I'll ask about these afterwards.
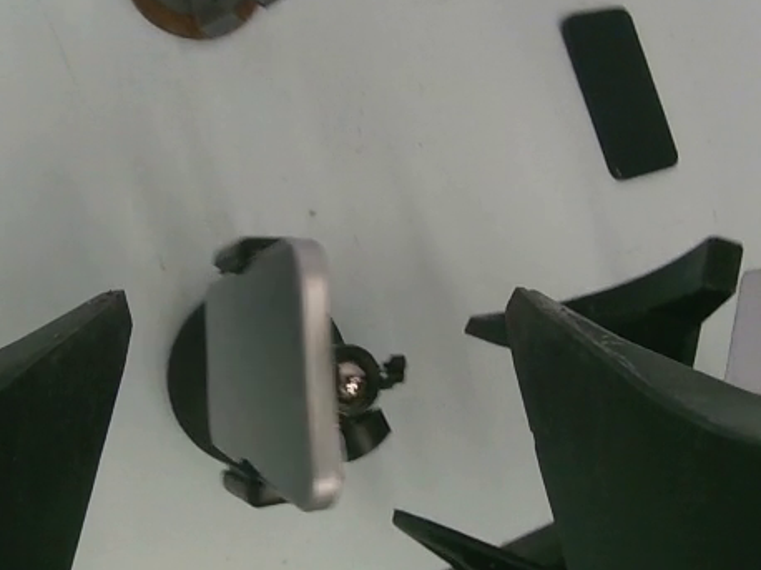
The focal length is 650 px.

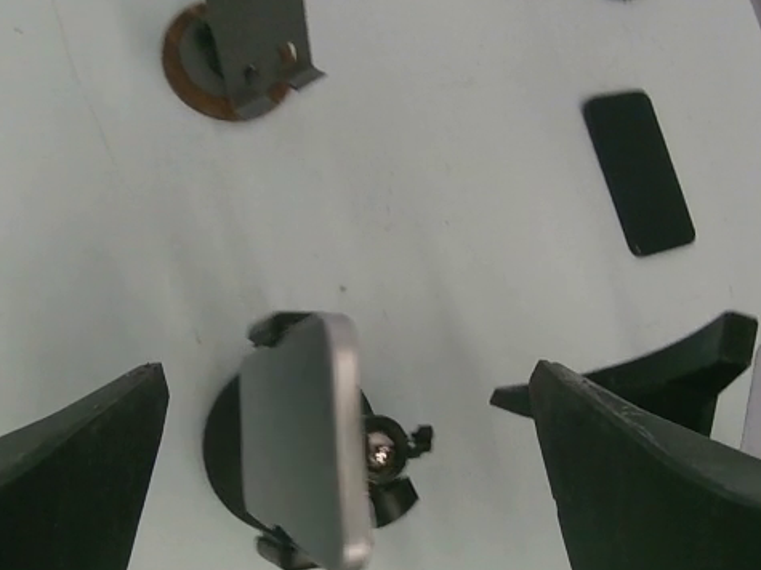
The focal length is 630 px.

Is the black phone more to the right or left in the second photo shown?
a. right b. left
a
